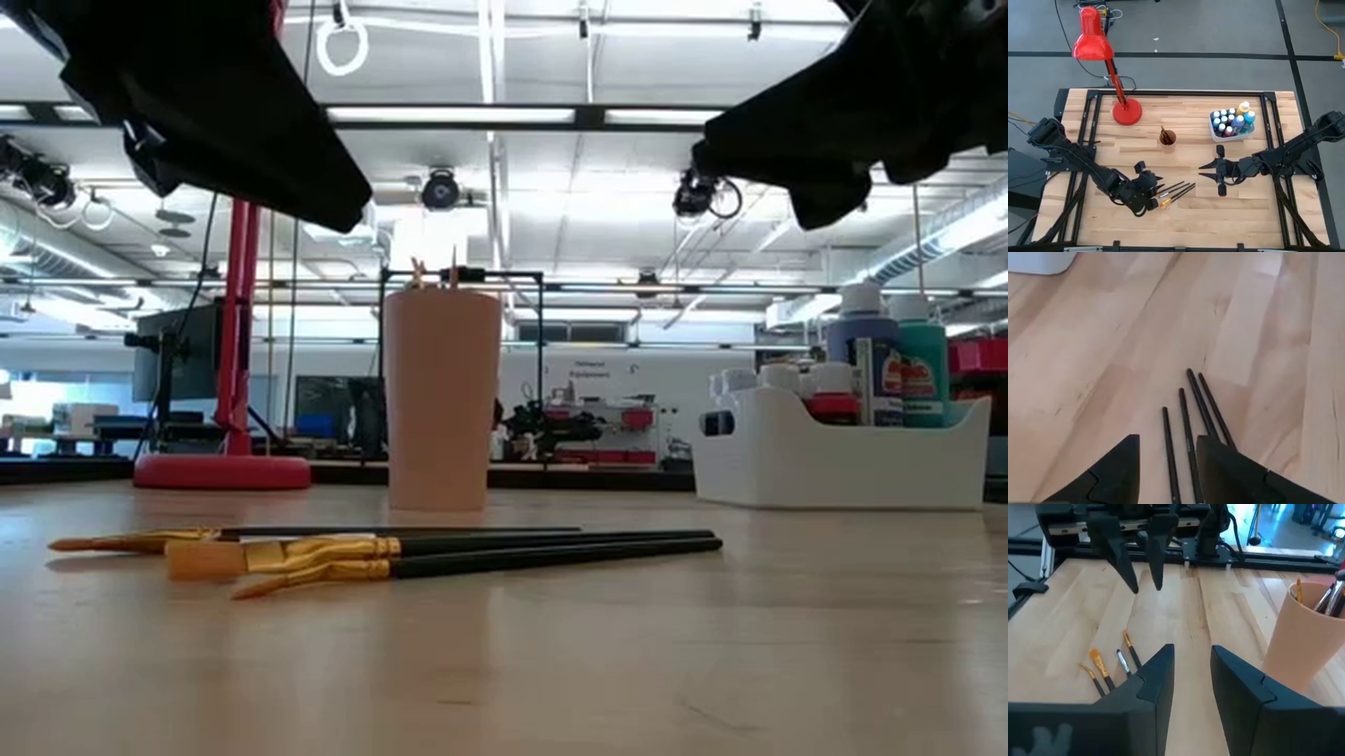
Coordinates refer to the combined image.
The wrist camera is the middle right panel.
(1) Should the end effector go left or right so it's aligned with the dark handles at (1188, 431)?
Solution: Right.
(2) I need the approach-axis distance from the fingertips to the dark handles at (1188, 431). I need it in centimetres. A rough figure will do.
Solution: Roughly 12 cm.
